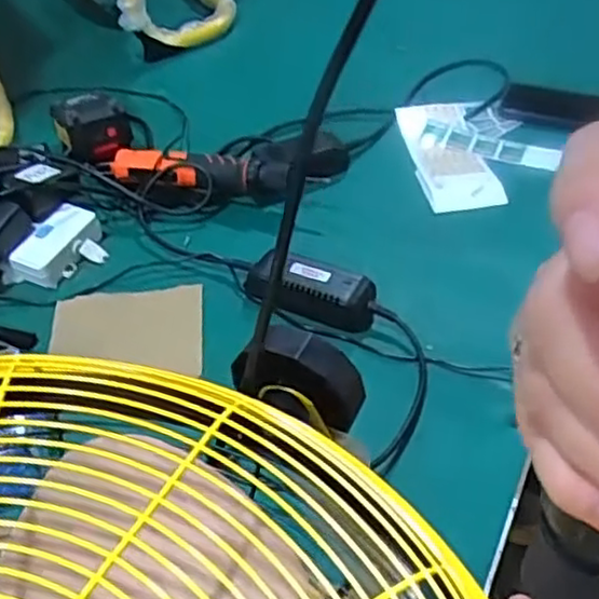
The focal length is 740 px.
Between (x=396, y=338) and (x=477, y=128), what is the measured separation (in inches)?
15.48

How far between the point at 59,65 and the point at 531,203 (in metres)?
0.77

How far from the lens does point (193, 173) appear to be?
852mm

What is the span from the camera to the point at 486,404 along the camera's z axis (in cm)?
65.3

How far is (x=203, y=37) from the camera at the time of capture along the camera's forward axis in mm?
1138

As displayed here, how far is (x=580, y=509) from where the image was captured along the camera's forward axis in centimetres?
19.4

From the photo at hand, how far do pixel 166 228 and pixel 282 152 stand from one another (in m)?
0.17

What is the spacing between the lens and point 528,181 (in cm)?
87.7

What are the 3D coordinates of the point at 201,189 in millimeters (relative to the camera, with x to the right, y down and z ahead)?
(-116, -130, 876)

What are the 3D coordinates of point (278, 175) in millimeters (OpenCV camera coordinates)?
(-23, -142, 845)

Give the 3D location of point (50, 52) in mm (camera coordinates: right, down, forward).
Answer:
(-401, -397, 1187)

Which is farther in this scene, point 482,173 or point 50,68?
point 50,68

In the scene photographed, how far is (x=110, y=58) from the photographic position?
3.768ft

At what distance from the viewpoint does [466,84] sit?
1132 millimetres

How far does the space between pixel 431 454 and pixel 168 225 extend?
0.40 m

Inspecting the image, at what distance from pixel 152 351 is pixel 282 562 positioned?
0.42m

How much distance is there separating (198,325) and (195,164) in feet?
0.70

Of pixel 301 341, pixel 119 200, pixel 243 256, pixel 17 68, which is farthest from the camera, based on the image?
pixel 17 68

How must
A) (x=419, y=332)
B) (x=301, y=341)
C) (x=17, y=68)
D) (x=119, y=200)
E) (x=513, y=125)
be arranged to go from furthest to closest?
(x=17, y=68), (x=513, y=125), (x=119, y=200), (x=419, y=332), (x=301, y=341)

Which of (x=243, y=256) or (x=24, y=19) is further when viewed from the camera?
(x=24, y=19)

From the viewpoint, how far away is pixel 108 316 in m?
0.74

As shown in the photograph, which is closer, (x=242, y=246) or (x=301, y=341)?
(x=301, y=341)

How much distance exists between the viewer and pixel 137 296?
0.76 meters
